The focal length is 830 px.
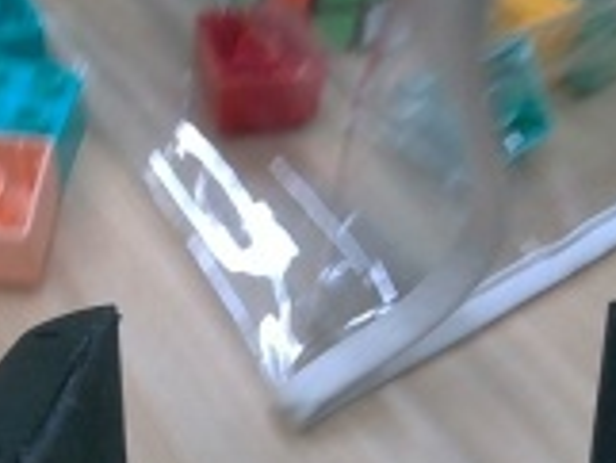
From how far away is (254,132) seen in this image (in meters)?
0.255

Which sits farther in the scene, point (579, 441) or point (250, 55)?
point (250, 55)

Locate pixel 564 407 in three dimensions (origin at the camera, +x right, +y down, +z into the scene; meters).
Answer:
(0.066, 0.045, 0.212)

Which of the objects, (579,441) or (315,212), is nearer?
(579,441)

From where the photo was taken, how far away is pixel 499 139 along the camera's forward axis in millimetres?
136

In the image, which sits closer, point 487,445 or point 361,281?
point 487,445

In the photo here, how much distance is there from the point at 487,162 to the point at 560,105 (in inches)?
6.23

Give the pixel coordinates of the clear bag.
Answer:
(399, 319)

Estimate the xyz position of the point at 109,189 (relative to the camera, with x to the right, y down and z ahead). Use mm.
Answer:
(-56, -12, 234)

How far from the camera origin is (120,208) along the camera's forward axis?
0.230m

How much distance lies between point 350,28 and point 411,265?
88mm

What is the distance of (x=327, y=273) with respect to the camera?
0.743 feet

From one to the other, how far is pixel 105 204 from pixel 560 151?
0.143 metres

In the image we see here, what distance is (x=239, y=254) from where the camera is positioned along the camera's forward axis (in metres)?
0.226

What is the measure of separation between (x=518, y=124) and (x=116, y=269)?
12.8 centimetres

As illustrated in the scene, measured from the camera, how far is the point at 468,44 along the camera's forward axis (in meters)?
0.109

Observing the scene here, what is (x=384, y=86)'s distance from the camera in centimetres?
27.8

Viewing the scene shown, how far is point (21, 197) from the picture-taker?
0.681 feet
